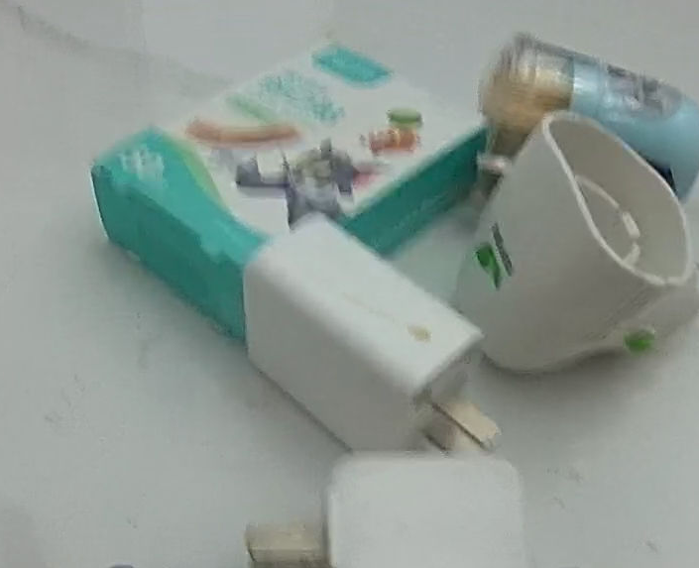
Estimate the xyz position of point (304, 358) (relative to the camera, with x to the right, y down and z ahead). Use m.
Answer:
(-0.010, 0.017, 0.168)

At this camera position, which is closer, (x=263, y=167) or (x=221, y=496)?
(x=221, y=496)

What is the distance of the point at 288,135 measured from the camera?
21.2 cm

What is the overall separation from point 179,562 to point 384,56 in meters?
0.227

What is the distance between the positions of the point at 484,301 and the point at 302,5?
0.701 feet

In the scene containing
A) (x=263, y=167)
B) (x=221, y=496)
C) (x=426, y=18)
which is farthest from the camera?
(x=426, y=18)

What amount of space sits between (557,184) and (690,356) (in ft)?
0.286

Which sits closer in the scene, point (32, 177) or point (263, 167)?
point (263, 167)

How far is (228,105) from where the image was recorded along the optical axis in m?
0.221

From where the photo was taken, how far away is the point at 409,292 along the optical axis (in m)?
0.162

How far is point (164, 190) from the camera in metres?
0.193

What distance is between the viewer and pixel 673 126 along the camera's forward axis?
0.723 feet

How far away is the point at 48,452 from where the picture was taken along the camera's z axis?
17.3 cm

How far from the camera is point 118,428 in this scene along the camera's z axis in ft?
0.588

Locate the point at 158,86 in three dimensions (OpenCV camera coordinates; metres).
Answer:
(-0.076, -0.081, 0.285)

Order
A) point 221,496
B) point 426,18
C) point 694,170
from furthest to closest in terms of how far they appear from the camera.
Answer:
point 426,18
point 694,170
point 221,496

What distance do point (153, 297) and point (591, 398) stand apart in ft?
0.415

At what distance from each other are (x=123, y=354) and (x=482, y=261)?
0.322 feet

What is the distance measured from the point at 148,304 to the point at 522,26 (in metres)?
0.234

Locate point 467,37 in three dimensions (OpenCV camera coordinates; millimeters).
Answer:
(53, -115, 327)

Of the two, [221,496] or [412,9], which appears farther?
[412,9]

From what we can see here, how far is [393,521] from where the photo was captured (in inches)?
5.43

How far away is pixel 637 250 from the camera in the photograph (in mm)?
175
